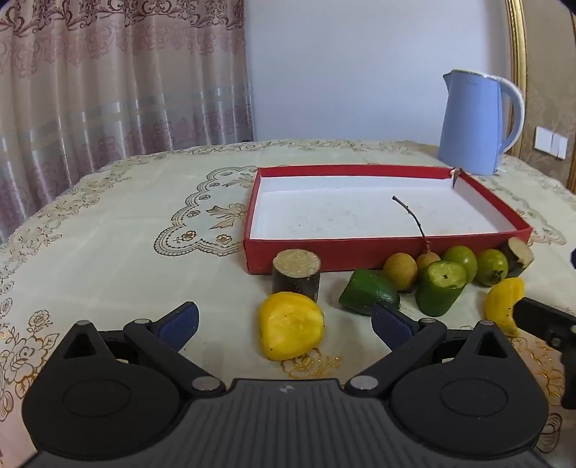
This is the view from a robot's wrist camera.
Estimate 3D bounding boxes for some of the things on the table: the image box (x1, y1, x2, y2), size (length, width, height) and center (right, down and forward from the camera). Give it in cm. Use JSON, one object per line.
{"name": "yellow vegetable piece", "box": [258, 292, 324, 361], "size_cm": [3.8, 3.2, 3.0], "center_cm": [0.3, 5.9, 15.7]}

